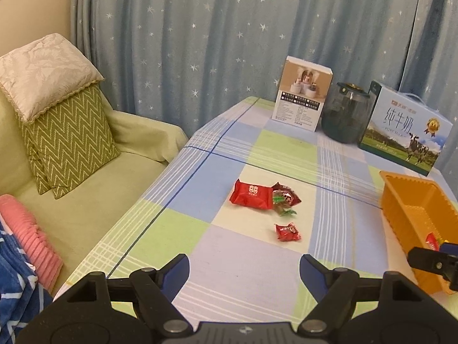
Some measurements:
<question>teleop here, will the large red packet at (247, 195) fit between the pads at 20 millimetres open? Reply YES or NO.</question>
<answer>NO</answer>
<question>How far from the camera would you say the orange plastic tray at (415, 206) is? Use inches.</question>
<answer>17.9 inches</answer>
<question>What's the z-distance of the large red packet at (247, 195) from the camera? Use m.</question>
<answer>0.365 metres</answer>
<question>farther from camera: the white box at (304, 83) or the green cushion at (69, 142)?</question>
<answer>the green cushion</answer>
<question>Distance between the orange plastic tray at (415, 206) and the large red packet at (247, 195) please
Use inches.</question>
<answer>16.2 inches</answer>
